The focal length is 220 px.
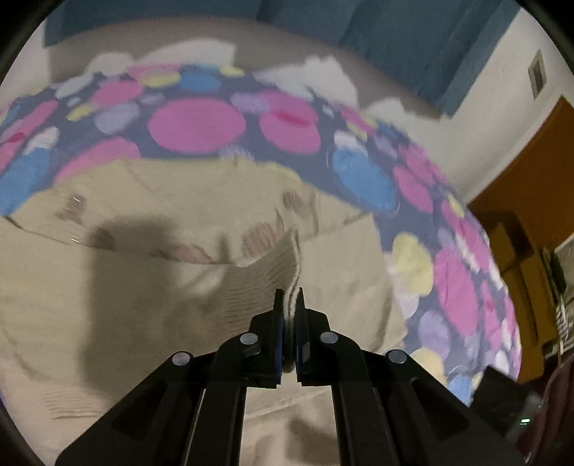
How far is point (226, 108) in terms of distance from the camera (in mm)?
311

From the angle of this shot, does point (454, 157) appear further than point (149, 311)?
Yes

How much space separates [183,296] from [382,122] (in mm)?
783

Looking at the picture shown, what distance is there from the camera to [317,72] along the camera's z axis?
496 mm

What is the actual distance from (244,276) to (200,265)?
0.134ft

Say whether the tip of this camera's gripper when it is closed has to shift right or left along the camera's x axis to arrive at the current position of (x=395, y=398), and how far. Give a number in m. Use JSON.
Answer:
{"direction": "right", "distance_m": 0.033}

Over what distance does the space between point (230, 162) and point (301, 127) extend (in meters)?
0.177

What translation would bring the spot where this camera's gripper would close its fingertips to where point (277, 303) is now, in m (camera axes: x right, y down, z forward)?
(-0.005, -0.004, -0.027)

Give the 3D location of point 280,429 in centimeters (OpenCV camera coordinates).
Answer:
(-0.6, 13.9, 11.8)

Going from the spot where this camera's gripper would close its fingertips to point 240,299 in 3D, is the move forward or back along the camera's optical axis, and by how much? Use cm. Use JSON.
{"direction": "forward", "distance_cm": 2.6}

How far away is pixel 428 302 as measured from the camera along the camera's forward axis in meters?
0.243

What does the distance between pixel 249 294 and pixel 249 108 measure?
0.330 m

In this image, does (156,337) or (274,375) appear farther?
(156,337)

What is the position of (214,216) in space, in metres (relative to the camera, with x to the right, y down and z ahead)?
(-0.072, -0.022, 0.204)

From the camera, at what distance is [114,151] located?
0.193m

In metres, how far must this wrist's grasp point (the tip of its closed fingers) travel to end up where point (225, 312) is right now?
0.058

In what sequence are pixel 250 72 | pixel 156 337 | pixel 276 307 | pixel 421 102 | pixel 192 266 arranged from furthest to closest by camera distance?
pixel 421 102 → pixel 250 72 → pixel 192 266 → pixel 156 337 → pixel 276 307

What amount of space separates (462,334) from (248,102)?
534 mm

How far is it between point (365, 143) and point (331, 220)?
0.291 metres

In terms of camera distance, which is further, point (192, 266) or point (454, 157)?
point (454, 157)

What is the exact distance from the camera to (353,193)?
30.7 cm

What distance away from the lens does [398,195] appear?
0.368 m

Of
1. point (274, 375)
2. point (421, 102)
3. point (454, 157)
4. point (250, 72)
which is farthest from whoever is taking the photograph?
point (454, 157)

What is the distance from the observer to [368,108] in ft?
2.085

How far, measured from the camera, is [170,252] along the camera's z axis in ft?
0.557

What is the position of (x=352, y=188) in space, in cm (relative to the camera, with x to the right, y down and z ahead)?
(9.5, -7.6, 31.4)

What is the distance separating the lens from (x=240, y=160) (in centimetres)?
25.7
